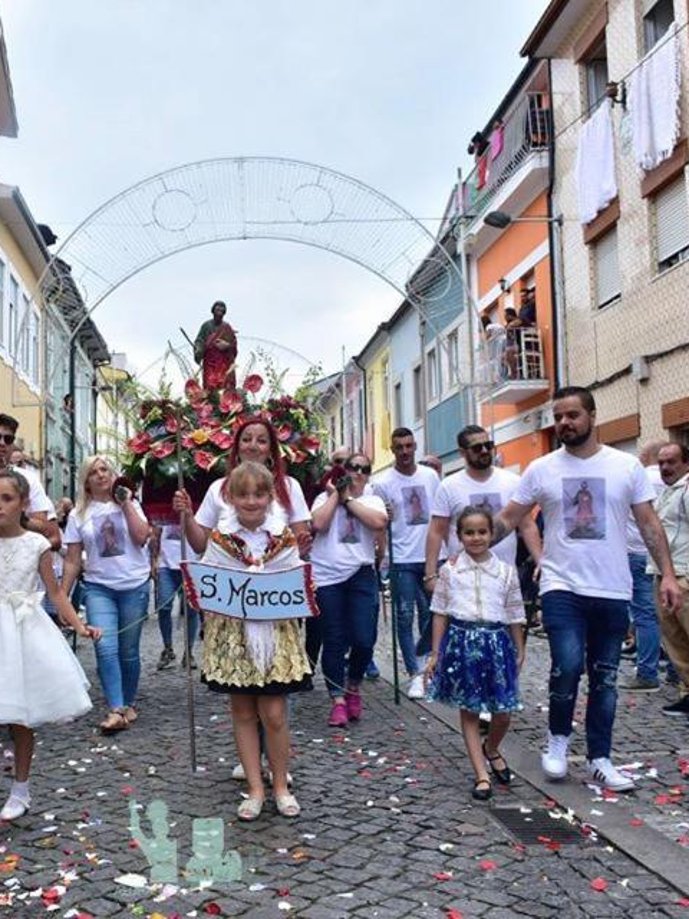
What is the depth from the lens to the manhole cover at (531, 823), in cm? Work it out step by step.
Edge pixels: (489, 809), (585, 838)
Real span across the line of sight ≈ 42.1 cm
Apparent span = √((585 - 489)² + (838 - 809)²) = 100 px
Focal length ≈ 1090 px
Distance = focal length × real span / apparent span = 1090 × 42.1 / 100 = 458.9 cm
